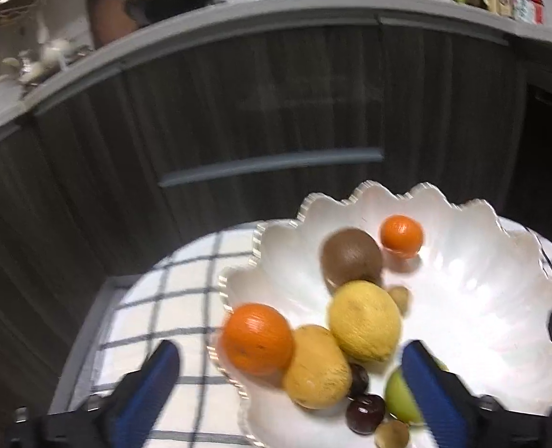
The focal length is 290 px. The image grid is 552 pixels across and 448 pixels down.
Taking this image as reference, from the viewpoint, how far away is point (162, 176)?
29.66 inches

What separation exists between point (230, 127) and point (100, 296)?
0.780 m

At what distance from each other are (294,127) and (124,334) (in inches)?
22.24

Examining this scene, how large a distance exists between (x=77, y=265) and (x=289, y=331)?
0.965 metres

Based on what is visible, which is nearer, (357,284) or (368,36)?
(357,284)

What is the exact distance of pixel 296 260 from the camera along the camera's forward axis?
27.0cm

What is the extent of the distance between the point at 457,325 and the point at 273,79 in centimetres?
59.1

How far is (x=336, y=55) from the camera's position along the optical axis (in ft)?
1.833

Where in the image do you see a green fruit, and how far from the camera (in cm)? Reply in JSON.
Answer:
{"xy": [398, 398], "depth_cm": 14.5}

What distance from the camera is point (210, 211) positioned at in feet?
2.660

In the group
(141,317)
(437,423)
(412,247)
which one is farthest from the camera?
(141,317)

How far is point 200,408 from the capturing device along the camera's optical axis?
196mm

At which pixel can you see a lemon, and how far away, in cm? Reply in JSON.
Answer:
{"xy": [364, 322], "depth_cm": 18.0}

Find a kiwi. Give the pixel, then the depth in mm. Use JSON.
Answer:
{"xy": [350, 256], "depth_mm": 240}

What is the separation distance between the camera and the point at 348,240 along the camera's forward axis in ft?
0.818

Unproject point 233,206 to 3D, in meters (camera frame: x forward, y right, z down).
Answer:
(0.799, -0.116, -0.048)

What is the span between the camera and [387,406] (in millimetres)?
153

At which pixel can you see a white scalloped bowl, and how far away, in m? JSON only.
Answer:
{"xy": [484, 300], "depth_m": 0.218}

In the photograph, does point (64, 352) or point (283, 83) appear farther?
point (64, 352)

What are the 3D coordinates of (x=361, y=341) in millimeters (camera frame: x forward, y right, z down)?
(176, 56, 77)

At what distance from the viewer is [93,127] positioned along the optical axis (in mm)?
658

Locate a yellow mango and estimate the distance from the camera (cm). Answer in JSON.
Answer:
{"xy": [316, 365], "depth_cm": 15.6}
